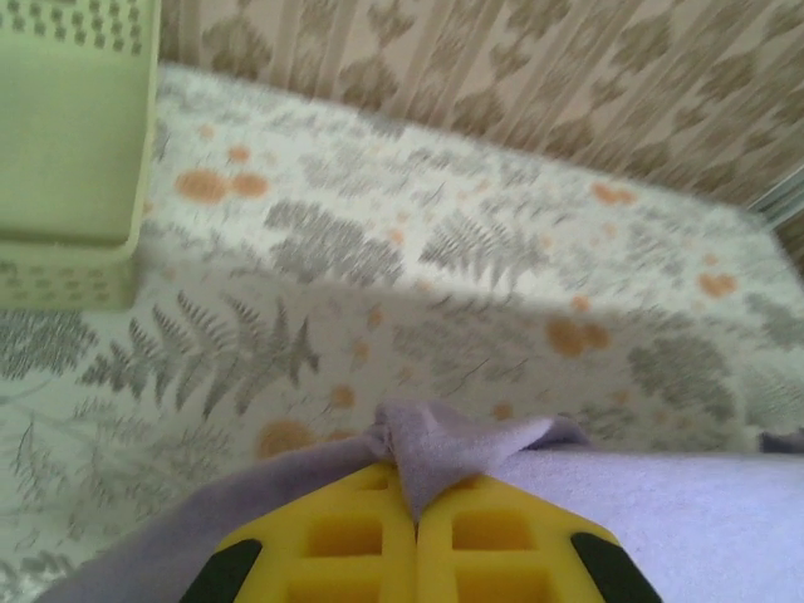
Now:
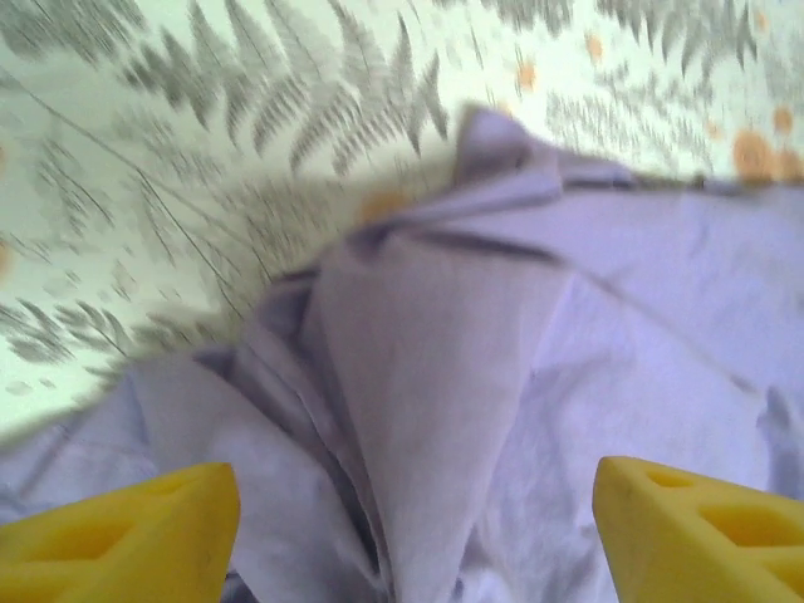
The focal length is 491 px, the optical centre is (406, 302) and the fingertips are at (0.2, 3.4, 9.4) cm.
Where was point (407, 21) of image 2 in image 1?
[284, 301]
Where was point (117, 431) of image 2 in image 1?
out of view
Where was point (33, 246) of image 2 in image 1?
[7, 518]
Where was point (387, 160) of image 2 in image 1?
[275, 396]
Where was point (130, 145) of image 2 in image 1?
[85, 424]
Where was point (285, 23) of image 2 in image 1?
[196, 321]
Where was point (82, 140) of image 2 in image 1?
[52, 428]
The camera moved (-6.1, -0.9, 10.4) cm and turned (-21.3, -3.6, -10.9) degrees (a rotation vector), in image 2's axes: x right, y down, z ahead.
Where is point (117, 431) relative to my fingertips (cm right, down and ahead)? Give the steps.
In image 1: out of view, so can't triangulate
Depth: about 18.8 cm
Right of the camera = (x - centre x) * depth / focal length = (117 - 406) * 18.8 / 491 = -11.1 cm
Down from the camera = (y - centre y) * depth / focal length = (431 - 302) * 18.8 / 491 = 4.9 cm
Offset = (right, down, depth) - fingertips = (-11.1, 4.9, 18.8) - (0.2, 3.4, 9.4) = (-11.3, 1.5, 9.4) cm
Would closing now pinch that exact spot? no
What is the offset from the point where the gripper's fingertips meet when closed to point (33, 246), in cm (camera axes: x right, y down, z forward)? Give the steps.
In image 1: (7, 518)
Lens distortion: small
With the camera's turn undone = (7, 518) rotated by (21.3, 3.6, 10.9) degrees = (63, 252)
Shift in x = 63 - 33 = 30 px
Pixels from centre = 63 - 406 = -343 px
Depth = (focal length * move right - pixels from centre * move ahead) / shift = (491 * (-6.1) - (-343) * 10.4) / 30 = (-2995.1 - (-3567.2)) / 30 = 572.1 / 30 = 19.1 cm
Right of the camera: about -14.7 cm
Down from the camera: about -2.2 cm
Offset = (right, down, depth) - fingertips = (-14.7, -2.2, 19.1) - (0.2, 3.4, 9.4) = (-14.9, -5.6, 9.7) cm
Would closing now pinch that exact spot? no
